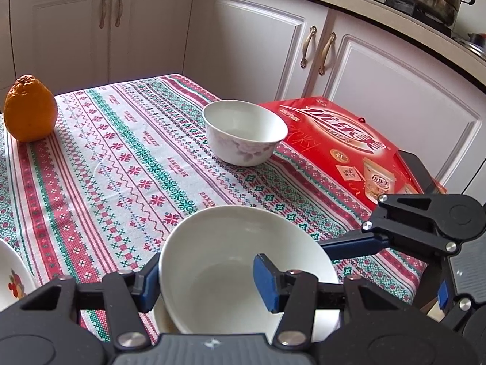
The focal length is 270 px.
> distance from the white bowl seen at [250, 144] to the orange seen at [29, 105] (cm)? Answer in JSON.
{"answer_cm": 28.4}
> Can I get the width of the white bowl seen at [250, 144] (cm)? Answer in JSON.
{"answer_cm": 8.7}
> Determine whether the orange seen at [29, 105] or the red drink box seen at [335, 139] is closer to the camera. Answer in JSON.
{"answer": "orange"}
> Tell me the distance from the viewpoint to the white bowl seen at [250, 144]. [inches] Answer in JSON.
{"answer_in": 11.9}
